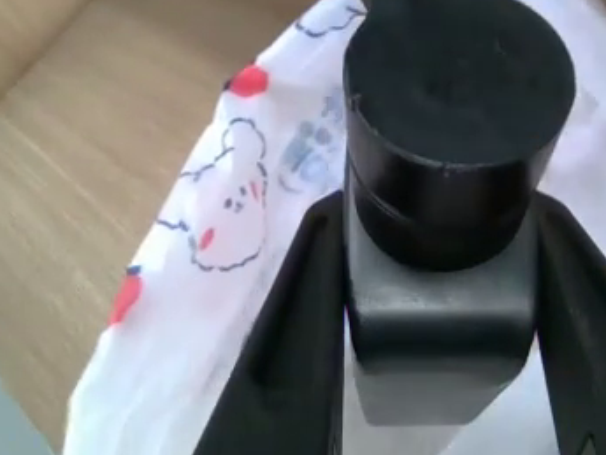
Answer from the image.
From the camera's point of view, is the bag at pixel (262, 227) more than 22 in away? No
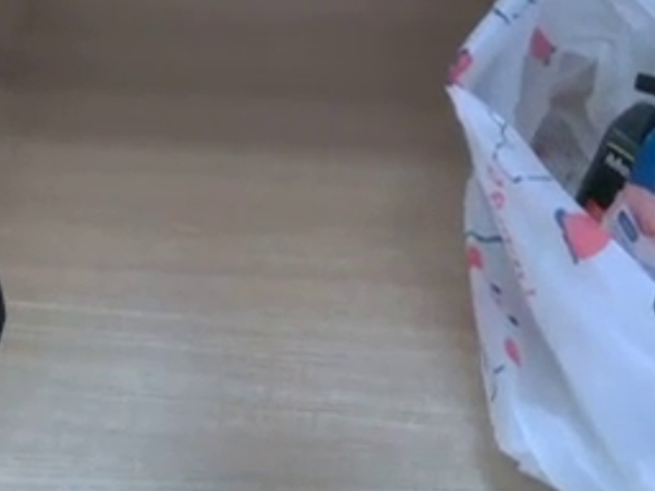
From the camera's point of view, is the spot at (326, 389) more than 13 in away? Yes
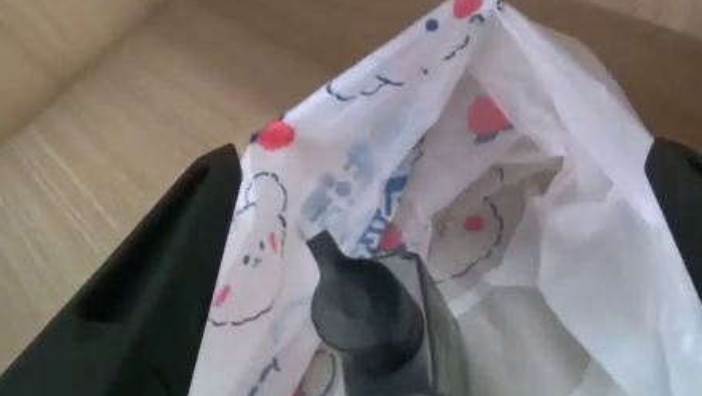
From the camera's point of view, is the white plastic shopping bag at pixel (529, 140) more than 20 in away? No
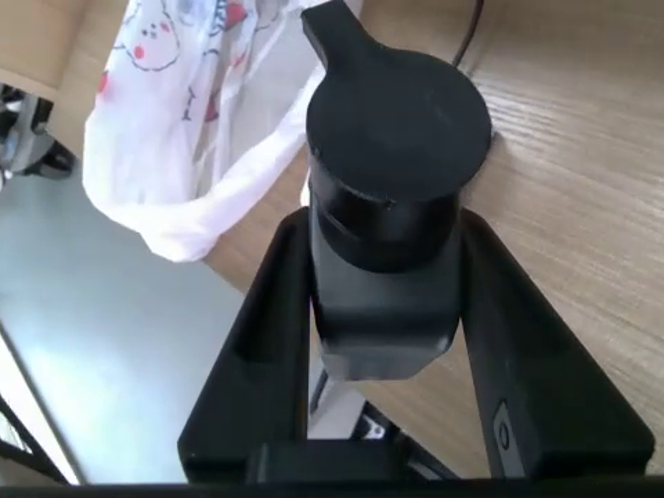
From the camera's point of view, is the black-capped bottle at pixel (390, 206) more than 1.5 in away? Yes
